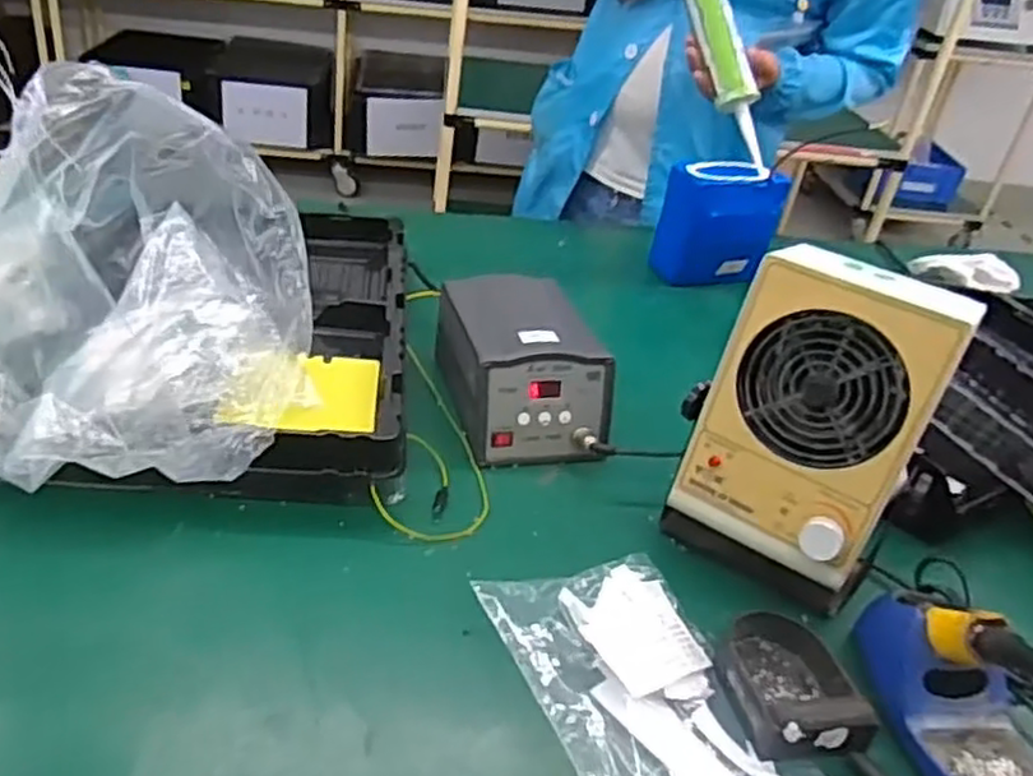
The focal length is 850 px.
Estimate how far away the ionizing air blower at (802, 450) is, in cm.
64.7
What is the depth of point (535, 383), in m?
0.782
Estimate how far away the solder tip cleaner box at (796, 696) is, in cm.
58.7
